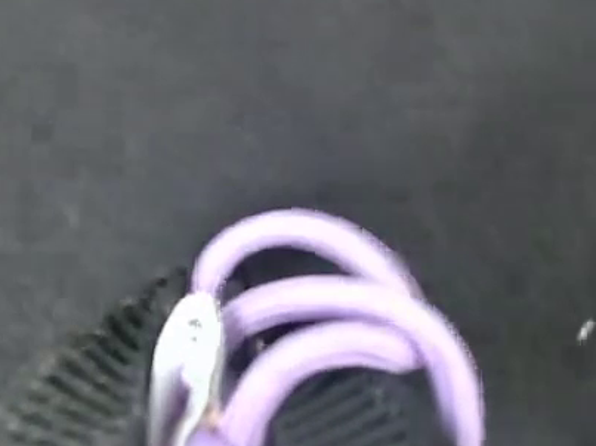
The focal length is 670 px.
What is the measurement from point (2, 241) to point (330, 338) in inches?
3.05

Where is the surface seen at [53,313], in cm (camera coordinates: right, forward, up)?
(-5.2, 14.1, -1.9)

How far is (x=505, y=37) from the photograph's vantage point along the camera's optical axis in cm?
13.2

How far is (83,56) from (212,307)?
0.061 metres

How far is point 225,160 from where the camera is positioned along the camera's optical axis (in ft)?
0.444

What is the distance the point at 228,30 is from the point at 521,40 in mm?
58

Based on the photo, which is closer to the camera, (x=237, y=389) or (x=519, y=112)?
(x=237, y=389)

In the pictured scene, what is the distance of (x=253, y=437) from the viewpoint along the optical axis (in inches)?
3.83

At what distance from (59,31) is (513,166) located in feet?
0.313

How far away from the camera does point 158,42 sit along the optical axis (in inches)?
5.16

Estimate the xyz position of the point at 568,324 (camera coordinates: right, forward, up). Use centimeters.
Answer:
(5.6, 14.3, -2.1)

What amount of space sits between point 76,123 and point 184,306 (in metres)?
0.051

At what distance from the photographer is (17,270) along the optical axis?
0.455ft

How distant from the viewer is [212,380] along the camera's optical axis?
102mm

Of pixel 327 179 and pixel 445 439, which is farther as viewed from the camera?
pixel 327 179

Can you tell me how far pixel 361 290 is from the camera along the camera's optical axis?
0.106 metres

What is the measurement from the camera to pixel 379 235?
0.139 meters

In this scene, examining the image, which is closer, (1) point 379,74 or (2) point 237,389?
(2) point 237,389

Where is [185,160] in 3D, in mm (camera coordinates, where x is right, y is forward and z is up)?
(-23, 135, 13)

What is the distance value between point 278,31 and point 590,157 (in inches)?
2.64

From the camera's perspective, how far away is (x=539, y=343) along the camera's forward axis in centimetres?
14.4
